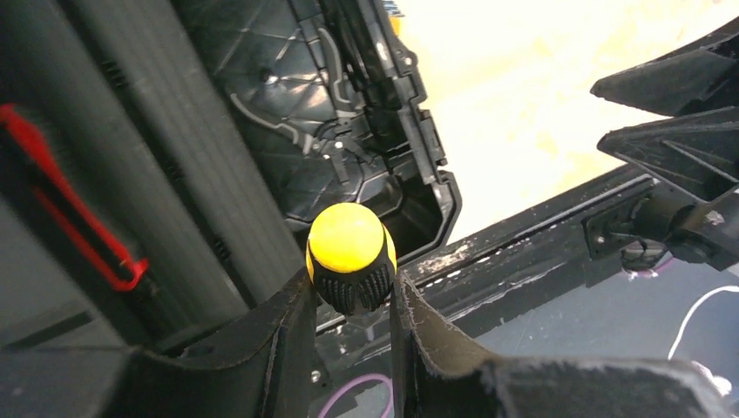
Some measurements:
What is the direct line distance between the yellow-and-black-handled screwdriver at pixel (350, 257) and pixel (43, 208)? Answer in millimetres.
Approximately 202 millimetres.
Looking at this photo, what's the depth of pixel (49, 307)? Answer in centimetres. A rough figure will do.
About 22 centimetres from the camera.
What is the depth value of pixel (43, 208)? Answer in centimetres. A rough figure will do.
Roughly 21 centimetres.
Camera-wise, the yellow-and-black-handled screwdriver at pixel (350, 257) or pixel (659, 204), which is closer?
Closer: the yellow-and-black-handled screwdriver at pixel (350, 257)
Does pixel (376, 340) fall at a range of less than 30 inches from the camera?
Yes
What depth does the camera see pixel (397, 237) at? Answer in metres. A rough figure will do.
Roughly 0.40 metres.
